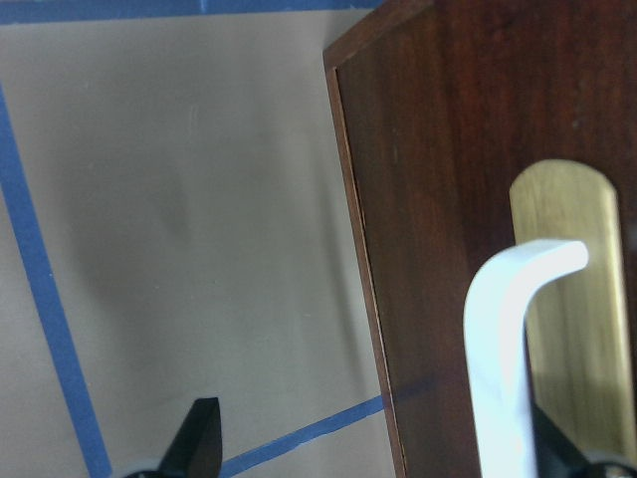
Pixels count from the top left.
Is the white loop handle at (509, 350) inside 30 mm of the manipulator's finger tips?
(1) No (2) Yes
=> 1
